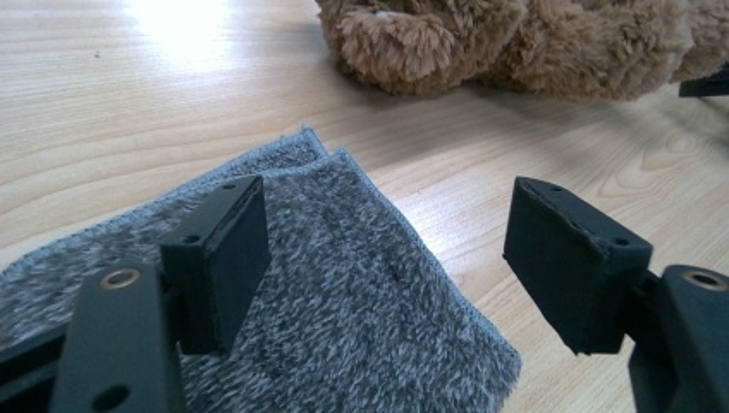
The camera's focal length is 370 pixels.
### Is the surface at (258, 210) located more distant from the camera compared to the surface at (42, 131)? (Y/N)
N

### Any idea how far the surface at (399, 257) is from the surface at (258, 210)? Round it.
8 centimetres

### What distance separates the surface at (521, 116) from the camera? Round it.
29 centimetres

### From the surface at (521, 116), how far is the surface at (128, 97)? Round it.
27 centimetres

